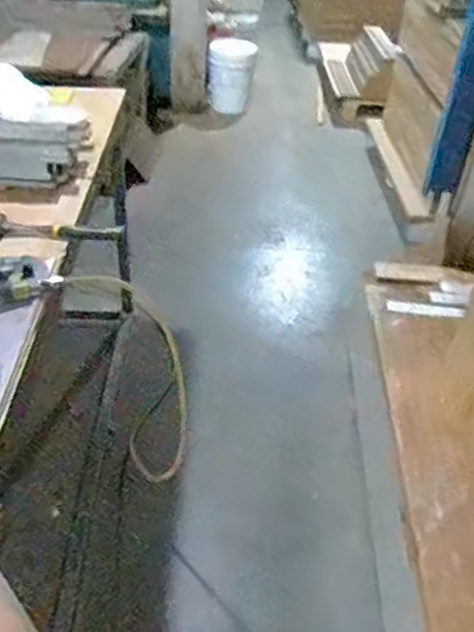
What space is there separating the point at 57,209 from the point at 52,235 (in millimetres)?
144

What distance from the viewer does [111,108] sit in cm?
177.9

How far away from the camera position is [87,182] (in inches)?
56.09

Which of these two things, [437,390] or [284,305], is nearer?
[437,390]

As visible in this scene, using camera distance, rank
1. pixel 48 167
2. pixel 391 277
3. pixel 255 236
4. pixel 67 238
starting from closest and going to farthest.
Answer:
pixel 67 238, pixel 48 167, pixel 391 277, pixel 255 236

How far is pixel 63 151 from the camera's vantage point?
4.407 feet

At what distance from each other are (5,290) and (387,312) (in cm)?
127.1

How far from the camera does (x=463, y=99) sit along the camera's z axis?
1.938 meters

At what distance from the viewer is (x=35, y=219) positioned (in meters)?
1.359

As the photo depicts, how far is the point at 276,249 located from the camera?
2788 millimetres

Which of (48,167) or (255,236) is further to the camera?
(255,236)

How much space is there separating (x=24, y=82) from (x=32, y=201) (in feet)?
1.518

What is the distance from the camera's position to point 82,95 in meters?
1.722

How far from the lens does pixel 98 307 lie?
85.75 inches

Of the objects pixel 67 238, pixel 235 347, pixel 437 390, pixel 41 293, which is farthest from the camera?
pixel 235 347

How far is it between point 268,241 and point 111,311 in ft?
3.038

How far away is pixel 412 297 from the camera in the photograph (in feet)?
6.650

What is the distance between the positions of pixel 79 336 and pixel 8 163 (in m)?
0.932

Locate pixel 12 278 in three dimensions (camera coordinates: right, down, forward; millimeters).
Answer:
(-388, -64, 1066)

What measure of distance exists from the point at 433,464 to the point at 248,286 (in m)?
1.258

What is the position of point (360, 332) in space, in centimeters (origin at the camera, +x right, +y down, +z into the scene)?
(45.2, 6.0, 228.2)

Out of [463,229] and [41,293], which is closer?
[41,293]

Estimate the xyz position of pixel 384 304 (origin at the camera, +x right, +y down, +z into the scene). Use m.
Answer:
(0.474, -0.036, 2.001)
